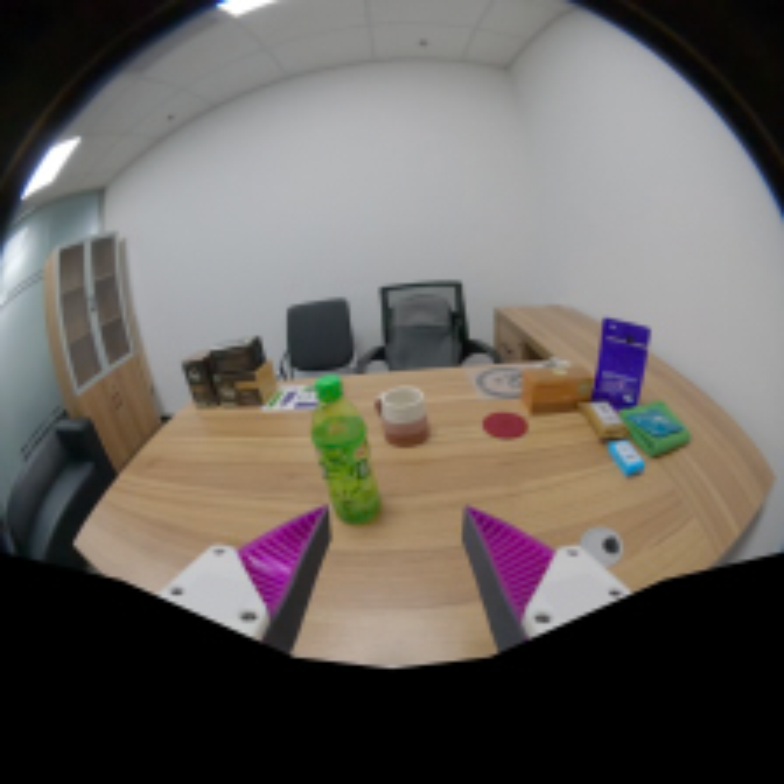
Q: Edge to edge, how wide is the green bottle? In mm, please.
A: 56
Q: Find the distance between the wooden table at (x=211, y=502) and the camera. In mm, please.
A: 426
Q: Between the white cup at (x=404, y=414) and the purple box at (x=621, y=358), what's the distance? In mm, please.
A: 470
